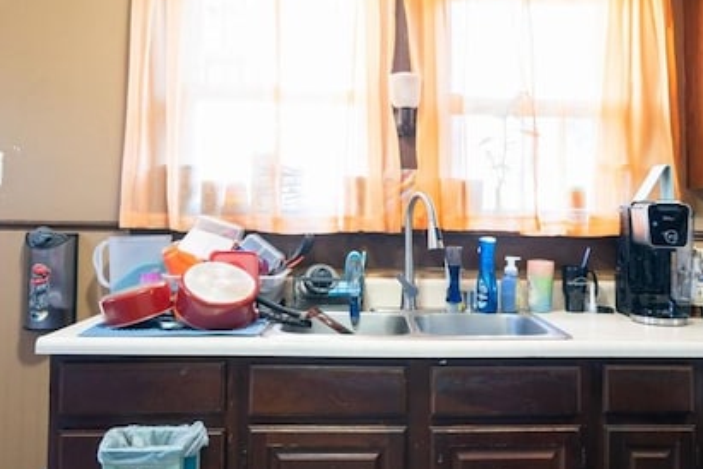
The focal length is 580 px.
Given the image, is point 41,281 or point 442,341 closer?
point 442,341

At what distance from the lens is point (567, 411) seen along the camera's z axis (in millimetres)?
1374

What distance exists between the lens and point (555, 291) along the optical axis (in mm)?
2027

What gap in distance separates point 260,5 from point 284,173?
0.56 meters

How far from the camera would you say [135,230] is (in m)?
2.11

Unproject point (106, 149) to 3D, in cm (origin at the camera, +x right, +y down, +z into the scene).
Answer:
(-84, -29, 216)

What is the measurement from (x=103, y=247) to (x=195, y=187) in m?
0.37

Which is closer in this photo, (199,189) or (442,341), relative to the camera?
(442,341)

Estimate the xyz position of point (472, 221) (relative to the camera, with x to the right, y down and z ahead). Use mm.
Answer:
(418, -42, 1980)

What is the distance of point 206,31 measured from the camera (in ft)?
6.79

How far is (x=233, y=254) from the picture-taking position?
173cm

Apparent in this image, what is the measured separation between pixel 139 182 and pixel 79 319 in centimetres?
53

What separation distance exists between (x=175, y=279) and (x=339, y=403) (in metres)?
0.63

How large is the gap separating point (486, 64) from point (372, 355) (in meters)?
1.14

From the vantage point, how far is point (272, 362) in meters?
1.42

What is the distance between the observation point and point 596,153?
1.98 metres

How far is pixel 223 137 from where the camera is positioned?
2036 millimetres

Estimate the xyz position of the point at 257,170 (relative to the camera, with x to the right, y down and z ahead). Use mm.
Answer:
(-306, -208, 2012)

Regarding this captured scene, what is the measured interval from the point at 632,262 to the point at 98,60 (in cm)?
194

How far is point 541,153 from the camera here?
1988 millimetres
